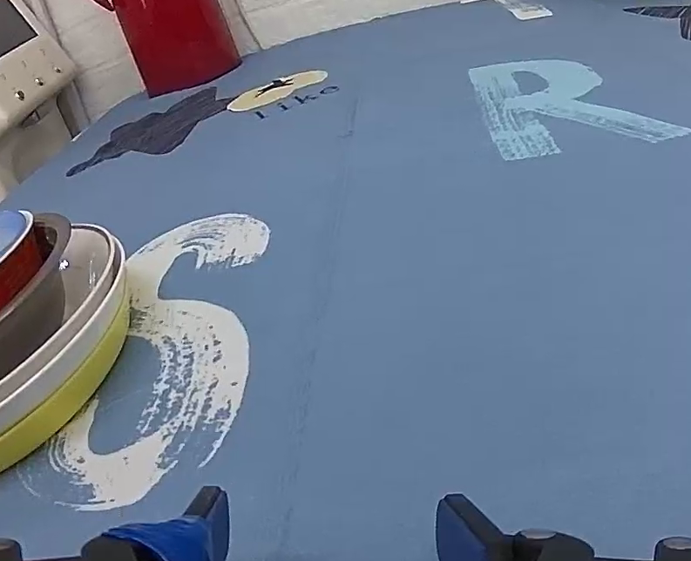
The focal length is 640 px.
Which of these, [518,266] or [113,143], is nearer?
[518,266]

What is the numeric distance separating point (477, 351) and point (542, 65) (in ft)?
1.122

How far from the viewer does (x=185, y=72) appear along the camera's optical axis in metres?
0.805

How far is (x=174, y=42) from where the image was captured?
0.787 meters

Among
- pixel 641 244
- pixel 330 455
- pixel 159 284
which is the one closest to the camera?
pixel 330 455

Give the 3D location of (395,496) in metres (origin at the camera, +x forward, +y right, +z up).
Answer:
(0.185, 0.015, -0.064)

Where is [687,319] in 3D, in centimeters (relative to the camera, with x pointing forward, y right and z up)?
(21.1, 12.3, -1.2)

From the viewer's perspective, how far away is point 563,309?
23.6 cm

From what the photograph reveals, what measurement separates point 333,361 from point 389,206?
122mm

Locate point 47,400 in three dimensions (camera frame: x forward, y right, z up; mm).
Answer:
(247, -124, -48)

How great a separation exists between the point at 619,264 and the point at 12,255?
258 millimetres

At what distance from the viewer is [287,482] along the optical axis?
0.665 ft

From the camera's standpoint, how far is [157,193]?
18.76 inches

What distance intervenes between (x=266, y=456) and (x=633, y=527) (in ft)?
0.400

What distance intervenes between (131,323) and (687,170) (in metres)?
0.293

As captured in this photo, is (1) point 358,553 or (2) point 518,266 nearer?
(1) point 358,553

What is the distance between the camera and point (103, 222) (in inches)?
18.26

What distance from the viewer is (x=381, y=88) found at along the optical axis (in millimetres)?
537

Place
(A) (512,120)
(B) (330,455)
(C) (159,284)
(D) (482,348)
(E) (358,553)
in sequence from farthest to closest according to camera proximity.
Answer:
(A) (512,120), (C) (159,284), (D) (482,348), (B) (330,455), (E) (358,553)

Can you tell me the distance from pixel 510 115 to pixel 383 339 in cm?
22.7

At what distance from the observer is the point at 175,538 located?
0.096 m

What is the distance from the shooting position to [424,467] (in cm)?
19.2
